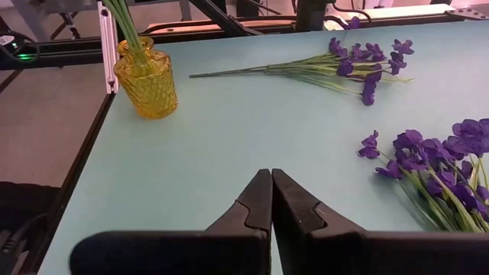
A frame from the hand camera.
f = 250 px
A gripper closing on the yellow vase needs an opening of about sixty-eight millimetres.
